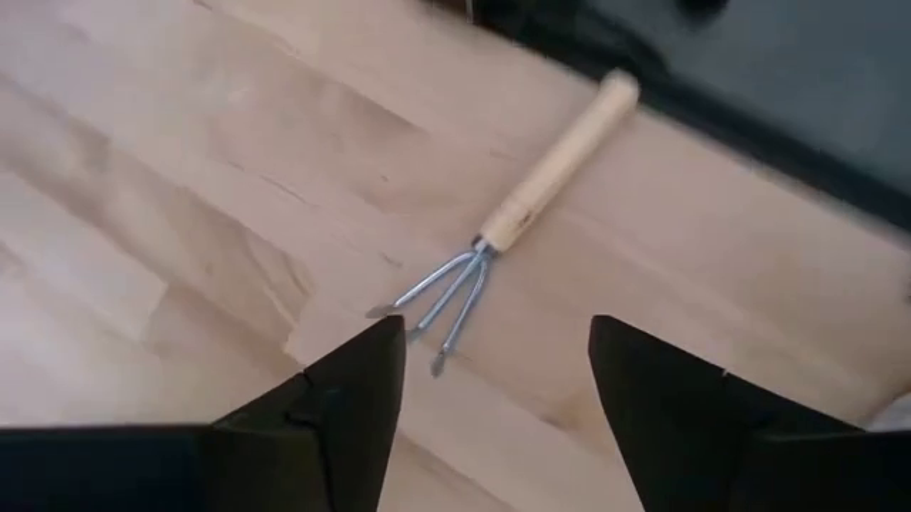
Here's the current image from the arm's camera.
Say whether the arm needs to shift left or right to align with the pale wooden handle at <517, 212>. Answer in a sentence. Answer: The pale wooden handle at <517, 212> lies to the gripper's right.
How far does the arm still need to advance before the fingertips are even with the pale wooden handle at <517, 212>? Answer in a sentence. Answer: The fingertips would come level with the pale wooden handle at <517, 212> after a forward move of 121 mm.
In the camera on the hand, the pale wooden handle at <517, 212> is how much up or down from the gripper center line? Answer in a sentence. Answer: Viewed through the wrist-mounted camera, the pale wooden handle at <517, 212> is displaced vertically from the gripper's boresight by 1 mm up.
